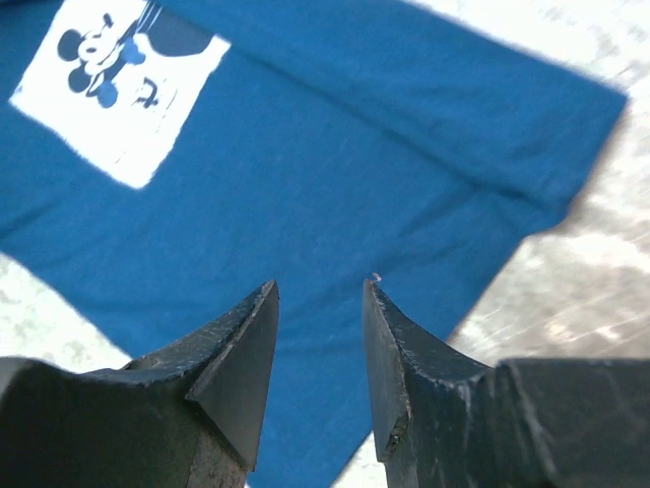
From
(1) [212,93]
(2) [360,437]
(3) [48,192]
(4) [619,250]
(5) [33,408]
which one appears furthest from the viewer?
(3) [48,192]

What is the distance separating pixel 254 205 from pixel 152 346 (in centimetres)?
14.5

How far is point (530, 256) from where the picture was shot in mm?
255

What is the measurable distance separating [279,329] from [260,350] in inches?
7.44

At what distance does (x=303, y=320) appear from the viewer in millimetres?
294

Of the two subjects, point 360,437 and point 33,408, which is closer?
point 33,408

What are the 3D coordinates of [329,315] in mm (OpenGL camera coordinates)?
(-3, -53, -288)

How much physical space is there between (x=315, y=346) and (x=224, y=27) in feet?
0.839

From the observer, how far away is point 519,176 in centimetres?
23.3

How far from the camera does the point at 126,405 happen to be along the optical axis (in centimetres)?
4.6

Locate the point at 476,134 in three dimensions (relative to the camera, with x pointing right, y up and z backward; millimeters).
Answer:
(88, 65, -242)

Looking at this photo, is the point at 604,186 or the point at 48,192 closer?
the point at 604,186

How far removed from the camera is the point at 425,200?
0.269 meters

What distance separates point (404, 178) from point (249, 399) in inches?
8.07

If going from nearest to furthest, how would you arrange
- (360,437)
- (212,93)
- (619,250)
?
1. (619,250)
2. (360,437)
3. (212,93)

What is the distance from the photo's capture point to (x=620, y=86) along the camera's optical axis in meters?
0.243

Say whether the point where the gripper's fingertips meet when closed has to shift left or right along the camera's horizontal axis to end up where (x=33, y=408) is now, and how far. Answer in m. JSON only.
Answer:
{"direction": "left", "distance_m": 0.021}

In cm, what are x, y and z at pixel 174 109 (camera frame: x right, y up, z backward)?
(-13.2, 11.0, -33.0)

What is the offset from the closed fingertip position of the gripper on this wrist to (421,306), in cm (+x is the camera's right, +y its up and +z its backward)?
(6.5, -2.5, -12.0)

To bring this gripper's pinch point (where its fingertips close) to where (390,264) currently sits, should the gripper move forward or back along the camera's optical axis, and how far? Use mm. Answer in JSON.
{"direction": "forward", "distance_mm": 127}

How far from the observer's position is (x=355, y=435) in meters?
0.282

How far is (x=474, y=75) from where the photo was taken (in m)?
0.254

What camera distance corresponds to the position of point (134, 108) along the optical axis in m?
0.341

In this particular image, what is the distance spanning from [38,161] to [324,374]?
0.327 meters

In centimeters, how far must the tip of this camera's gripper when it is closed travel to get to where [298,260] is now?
14.8

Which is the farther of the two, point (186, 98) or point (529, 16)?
point (186, 98)

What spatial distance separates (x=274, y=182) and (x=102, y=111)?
182 mm
